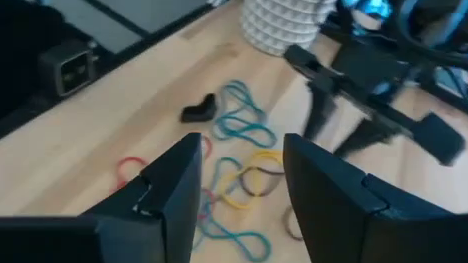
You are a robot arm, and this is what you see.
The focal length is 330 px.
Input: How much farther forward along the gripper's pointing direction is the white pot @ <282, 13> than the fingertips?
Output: That'd be 39 cm.
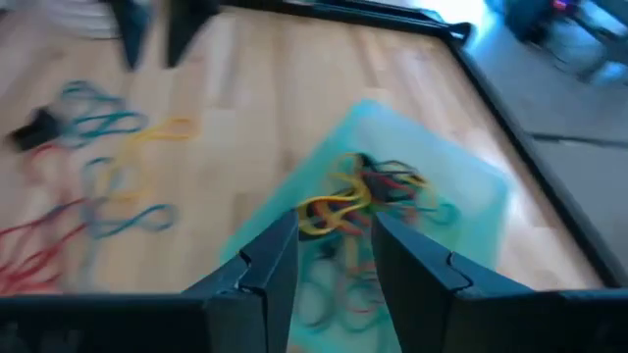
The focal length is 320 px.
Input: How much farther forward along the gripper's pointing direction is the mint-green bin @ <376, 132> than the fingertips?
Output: That'd be 33 cm.
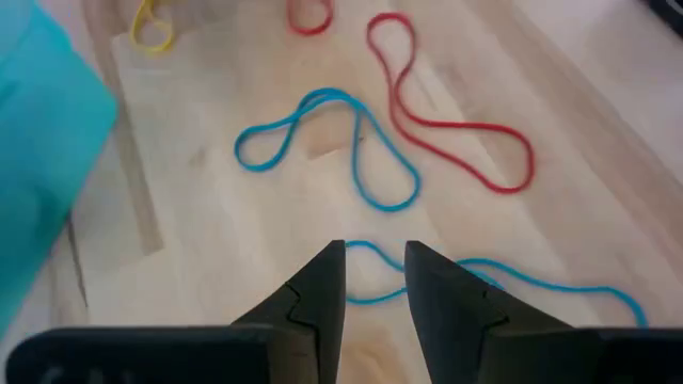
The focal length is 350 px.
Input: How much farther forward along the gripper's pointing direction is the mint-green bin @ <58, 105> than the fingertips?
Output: That'd be 7 cm.
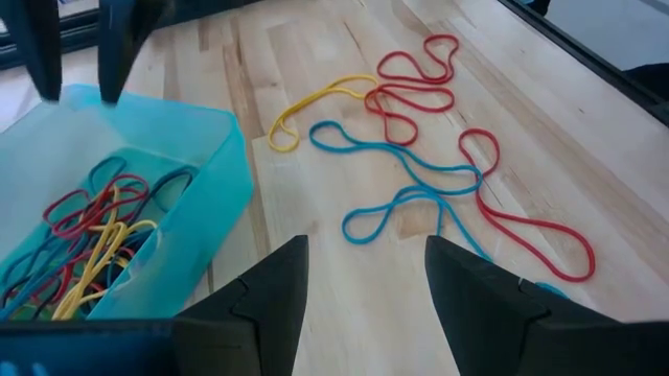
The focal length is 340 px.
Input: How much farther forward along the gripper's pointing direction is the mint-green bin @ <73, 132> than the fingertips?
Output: That'd be 20 cm.
